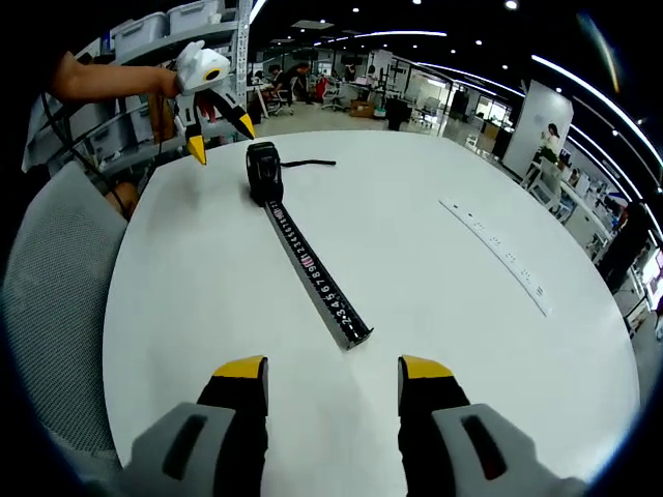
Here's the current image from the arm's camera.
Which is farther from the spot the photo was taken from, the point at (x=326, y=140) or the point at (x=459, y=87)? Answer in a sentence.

Of the pair the point at (x=326, y=140) and the point at (x=459, y=87), the one farther out is the point at (x=459, y=87).

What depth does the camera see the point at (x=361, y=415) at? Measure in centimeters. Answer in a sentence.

The distance between the lens and the point at (x=361, y=415) is 14.2 centimeters.

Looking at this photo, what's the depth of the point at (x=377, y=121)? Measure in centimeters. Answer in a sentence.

From the look of it, the point at (x=377, y=121) is 391.0 centimeters from the camera.

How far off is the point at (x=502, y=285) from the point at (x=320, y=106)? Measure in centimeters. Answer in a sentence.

In the real scene, the point at (x=320, y=106) and the point at (x=502, y=285) are separated by 540.1 centimeters, point to point.

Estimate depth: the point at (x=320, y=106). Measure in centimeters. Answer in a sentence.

The camera is separated from the point at (x=320, y=106) by 426.7 centimeters.

